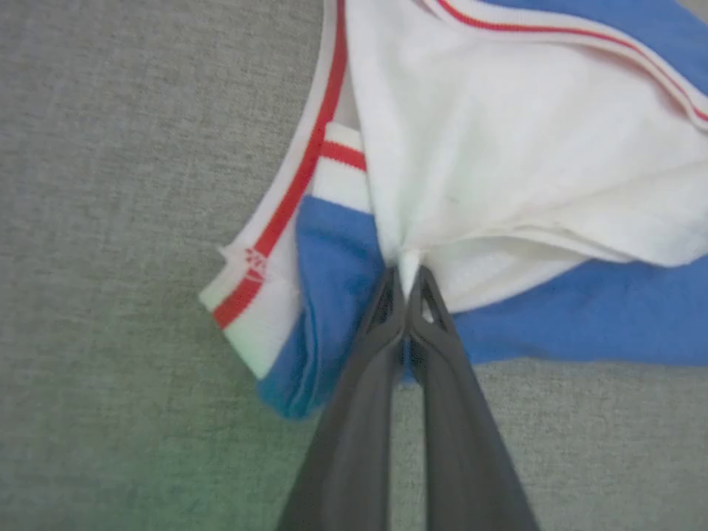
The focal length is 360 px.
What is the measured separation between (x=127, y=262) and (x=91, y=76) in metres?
0.053

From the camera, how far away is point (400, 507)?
10.2cm

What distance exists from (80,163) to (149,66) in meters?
0.033

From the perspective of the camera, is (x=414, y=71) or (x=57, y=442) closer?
(x=57, y=442)

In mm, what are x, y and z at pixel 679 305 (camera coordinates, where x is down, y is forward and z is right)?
(16, 124, 126)

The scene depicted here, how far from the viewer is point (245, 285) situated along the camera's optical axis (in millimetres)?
99

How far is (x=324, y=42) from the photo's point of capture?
11.4cm

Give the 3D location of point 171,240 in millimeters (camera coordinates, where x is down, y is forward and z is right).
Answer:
(-7, 100, -48)

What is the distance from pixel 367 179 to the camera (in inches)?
4.25

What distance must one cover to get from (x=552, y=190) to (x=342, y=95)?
0.254ft

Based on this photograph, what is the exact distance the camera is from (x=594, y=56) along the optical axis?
0.417ft

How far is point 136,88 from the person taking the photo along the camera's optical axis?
10.3cm

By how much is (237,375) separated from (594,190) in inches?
5.18

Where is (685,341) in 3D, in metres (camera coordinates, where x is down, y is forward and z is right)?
(0.030, 0.123, 0.128)

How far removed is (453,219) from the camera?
10.9 cm

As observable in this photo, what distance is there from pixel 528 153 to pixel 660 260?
0.211ft

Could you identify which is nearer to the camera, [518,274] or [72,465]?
[72,465]

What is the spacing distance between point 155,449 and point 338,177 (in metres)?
0.085

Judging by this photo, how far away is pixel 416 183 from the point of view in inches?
4.28

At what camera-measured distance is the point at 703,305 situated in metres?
0.126
